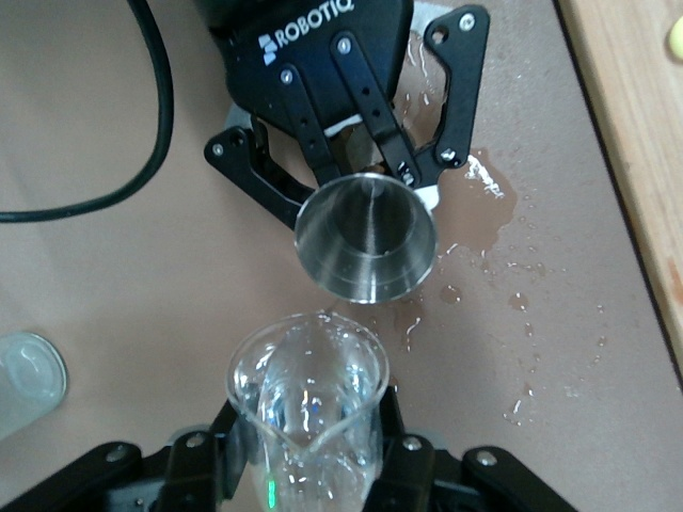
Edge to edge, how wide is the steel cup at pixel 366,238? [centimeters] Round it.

5 cm.

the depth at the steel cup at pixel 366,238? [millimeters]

156 mm.

